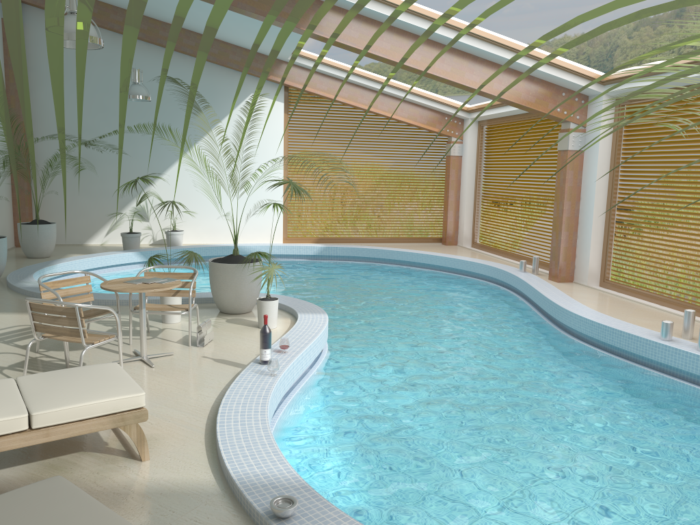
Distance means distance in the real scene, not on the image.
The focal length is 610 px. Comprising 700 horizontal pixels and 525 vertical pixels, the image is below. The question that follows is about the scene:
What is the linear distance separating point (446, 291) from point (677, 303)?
359 centimetres

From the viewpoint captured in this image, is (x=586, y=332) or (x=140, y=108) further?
(x=140, y=108)

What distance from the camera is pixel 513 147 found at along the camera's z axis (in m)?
13.2

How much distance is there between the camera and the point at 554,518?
3.64 m

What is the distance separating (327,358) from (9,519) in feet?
14.6

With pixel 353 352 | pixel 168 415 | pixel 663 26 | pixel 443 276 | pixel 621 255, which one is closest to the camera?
pixel 168 415

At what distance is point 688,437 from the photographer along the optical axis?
482 centimetres

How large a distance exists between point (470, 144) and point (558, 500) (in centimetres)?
1149

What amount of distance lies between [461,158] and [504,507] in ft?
38.8

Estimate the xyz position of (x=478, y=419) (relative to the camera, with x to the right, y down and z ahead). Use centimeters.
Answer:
(107, 131, 508)

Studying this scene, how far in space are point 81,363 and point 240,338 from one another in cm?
194

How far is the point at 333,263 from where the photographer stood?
13.4 metres

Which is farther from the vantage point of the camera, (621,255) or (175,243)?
(175,243)

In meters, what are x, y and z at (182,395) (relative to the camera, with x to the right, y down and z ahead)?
(-1.31, 1.04, 4.76)

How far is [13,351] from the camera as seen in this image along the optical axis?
5748 millimetres

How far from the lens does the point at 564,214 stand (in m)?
10.0

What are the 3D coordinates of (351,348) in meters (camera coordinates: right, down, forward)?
(0.02, 1.00, 7.00)

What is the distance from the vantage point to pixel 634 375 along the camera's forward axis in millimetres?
6303

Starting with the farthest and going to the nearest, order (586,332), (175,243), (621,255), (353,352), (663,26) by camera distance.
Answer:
(663,26) → (175,243) → (621,255) → (586,332) → (353,352)

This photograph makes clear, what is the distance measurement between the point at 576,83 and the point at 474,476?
715cm

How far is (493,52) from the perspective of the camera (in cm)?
892

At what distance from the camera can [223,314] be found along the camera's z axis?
739cm

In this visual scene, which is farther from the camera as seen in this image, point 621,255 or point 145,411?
point 621,255
